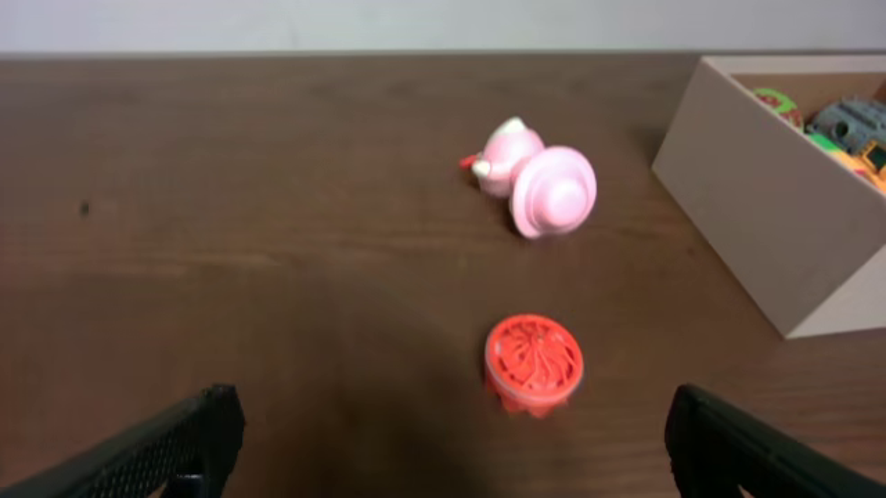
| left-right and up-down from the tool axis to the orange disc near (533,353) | 0.047 m to the right and 0.083 m down |
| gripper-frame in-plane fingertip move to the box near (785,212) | 0.210 m to the right and 0.028 m down |
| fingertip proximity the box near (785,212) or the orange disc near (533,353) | the orange disc |
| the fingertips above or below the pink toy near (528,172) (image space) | below |
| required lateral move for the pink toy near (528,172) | right |
